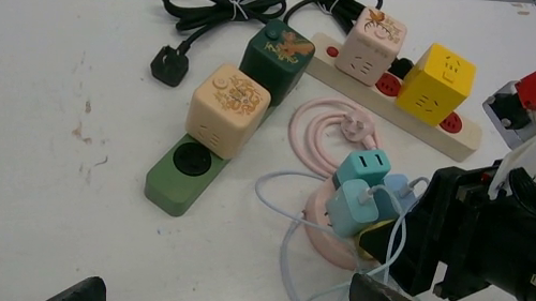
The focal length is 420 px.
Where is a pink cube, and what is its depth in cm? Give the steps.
Location: (376, 41)
Edges: (348, 33), (393, 60)
Size in the image = sqrt((393 - 348)^2 + (60 - 33)^2) = 52 px
Real size: about 5.9 cm
Distance from the camera = focal length * real size / size in the image = 420 * 5.9 / 52 = 47.7 cm
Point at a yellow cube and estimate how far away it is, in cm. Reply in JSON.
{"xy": [443, 81], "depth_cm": 45.6}
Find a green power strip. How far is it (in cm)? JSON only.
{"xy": [182, 170], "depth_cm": 39.3}
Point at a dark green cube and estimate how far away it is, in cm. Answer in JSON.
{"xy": [276, 58], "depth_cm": 40.5}
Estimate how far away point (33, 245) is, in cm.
35.8
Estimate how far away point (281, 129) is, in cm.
48.2
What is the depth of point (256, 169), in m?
0.45
